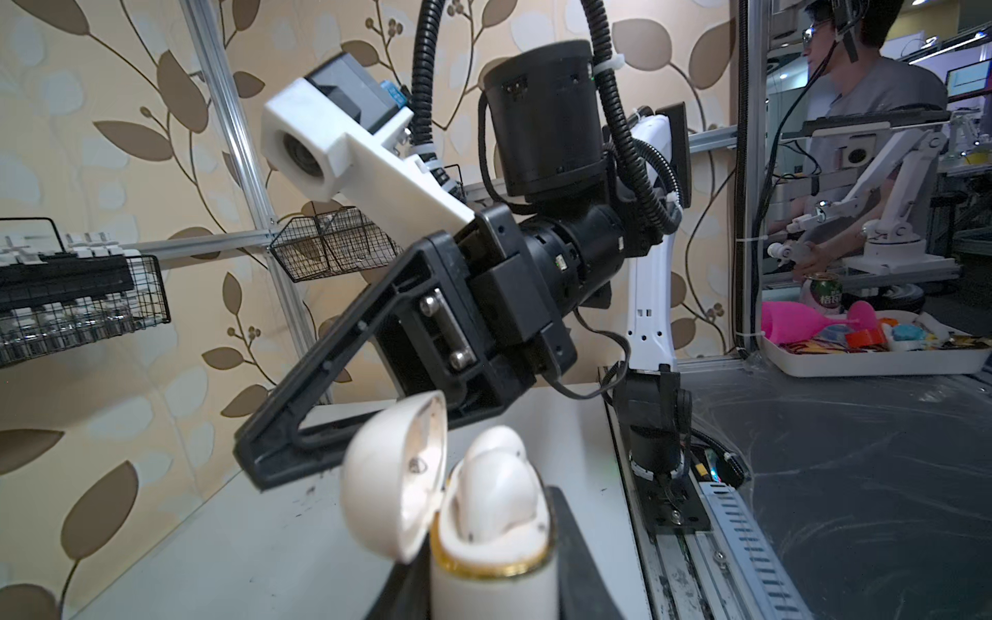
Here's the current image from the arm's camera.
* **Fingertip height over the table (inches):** 11.5
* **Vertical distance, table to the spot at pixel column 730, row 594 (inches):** 0.0
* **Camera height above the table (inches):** 14.3
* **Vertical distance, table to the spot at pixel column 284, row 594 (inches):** 0.0
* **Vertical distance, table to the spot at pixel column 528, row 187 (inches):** 14.6
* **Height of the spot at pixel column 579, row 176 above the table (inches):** 14.6
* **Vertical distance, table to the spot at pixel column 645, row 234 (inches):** 13.0
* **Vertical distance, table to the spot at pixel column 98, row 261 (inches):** 15.6
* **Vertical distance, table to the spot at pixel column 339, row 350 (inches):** 13.0
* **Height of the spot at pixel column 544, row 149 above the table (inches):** 15.2
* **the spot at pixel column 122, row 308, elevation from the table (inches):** 13.5
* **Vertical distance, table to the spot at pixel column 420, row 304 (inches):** 13.3
